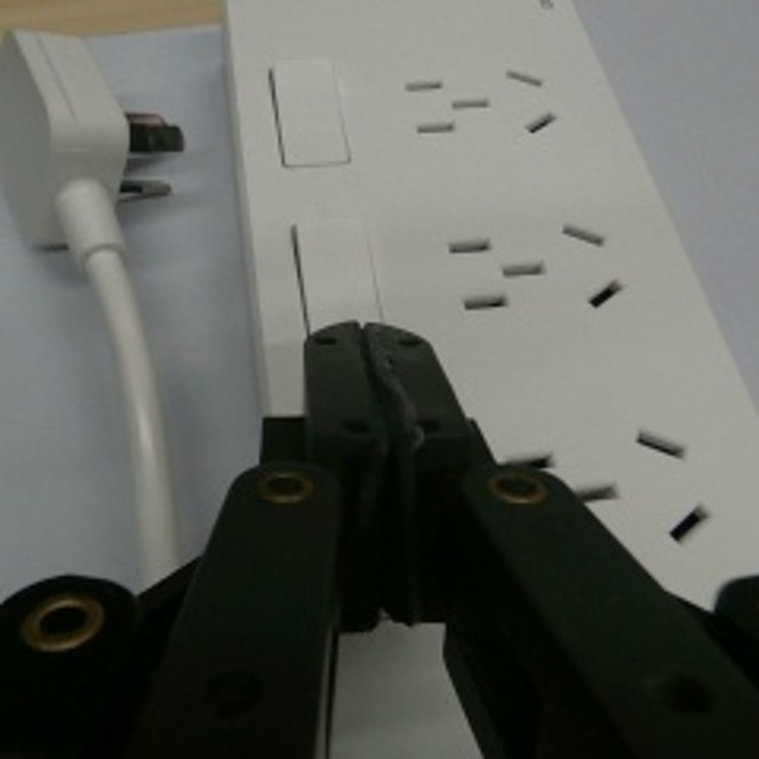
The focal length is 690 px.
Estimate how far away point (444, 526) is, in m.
0.080
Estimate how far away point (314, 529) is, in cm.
6.7
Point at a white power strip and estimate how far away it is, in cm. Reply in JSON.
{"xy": [532, 238], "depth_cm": 13.3}
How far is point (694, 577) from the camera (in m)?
0.100
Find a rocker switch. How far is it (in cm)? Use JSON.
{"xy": [336, 273], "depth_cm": 12.8}
